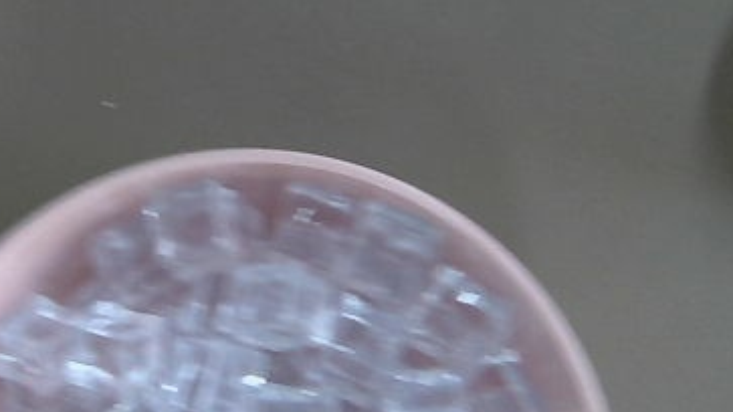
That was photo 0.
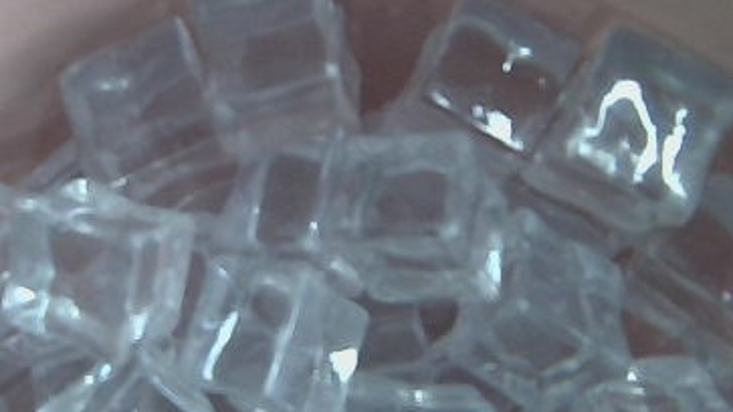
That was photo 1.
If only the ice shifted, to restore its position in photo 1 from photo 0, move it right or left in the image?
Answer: Right
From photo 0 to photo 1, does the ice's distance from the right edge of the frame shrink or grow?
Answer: Shrink
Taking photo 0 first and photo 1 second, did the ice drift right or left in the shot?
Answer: Right
